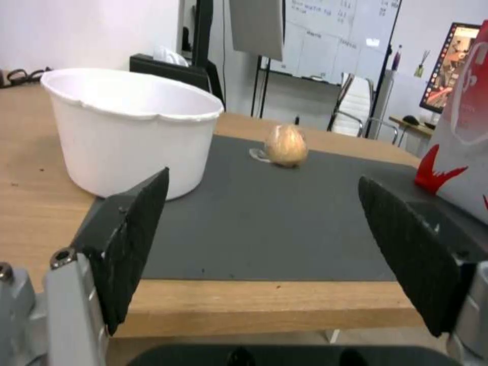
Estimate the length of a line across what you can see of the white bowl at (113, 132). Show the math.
True span ≈ 17.7 cm
Edge pixels: (58, 131), (211, 136)
Span in the image = sqrt((211 - 58)^2 + (136 - 131)^2) = 153 px
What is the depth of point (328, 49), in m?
2.831
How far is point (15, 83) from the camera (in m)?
0.567
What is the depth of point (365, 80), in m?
2.603
